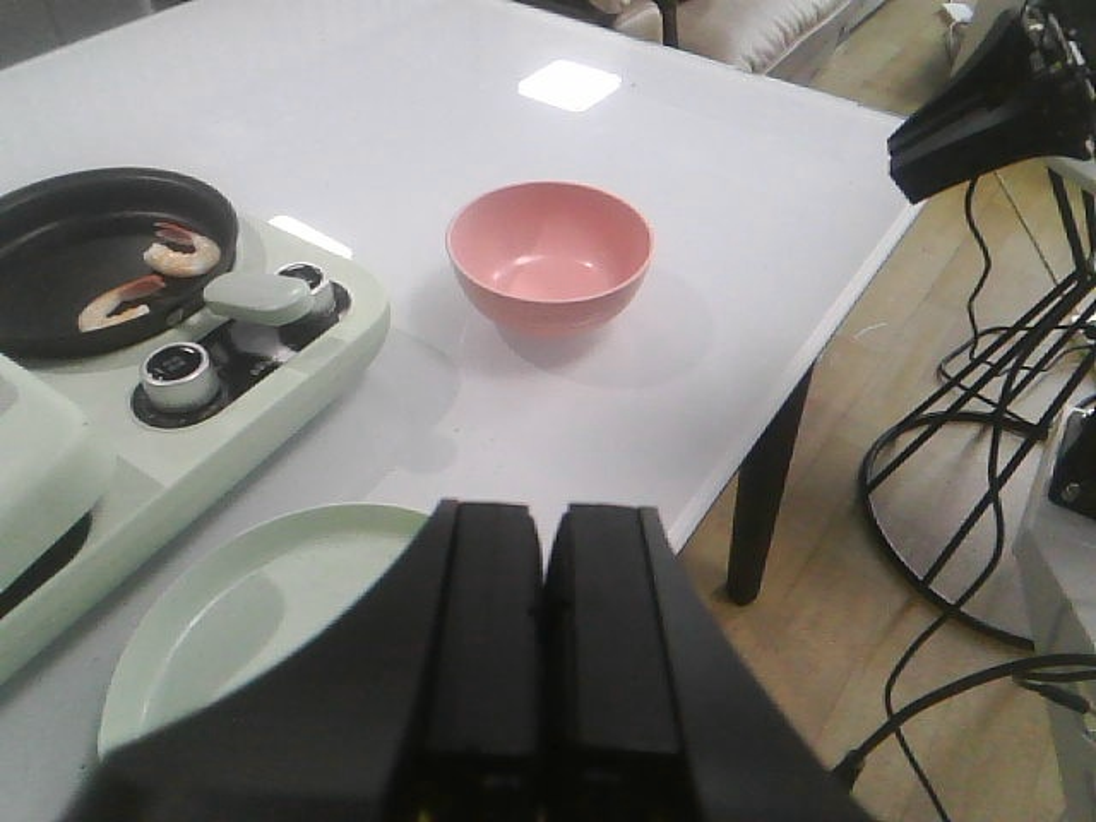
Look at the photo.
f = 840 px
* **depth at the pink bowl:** 59.2 cm
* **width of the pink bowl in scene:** 12.9 cm
